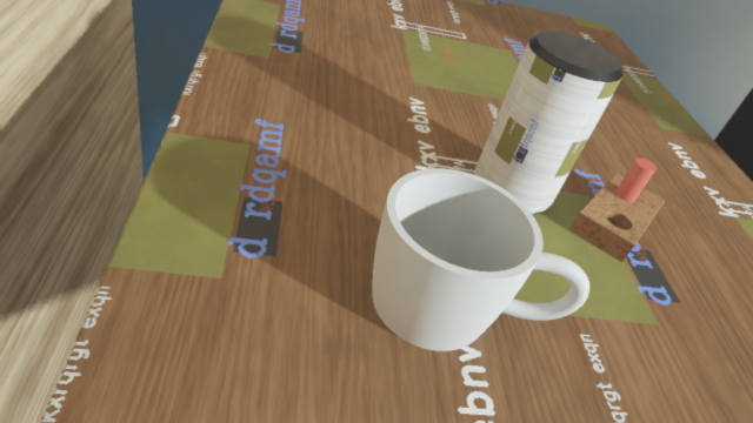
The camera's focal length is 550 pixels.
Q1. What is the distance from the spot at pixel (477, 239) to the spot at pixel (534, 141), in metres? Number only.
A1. 0.091

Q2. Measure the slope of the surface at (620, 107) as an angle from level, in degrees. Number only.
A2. 0

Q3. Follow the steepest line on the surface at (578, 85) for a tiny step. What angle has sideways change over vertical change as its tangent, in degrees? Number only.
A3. 0

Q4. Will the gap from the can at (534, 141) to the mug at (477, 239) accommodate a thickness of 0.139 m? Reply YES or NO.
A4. NO.

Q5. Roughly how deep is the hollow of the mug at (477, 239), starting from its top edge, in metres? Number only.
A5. 0.064

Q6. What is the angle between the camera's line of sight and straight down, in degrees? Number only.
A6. 51

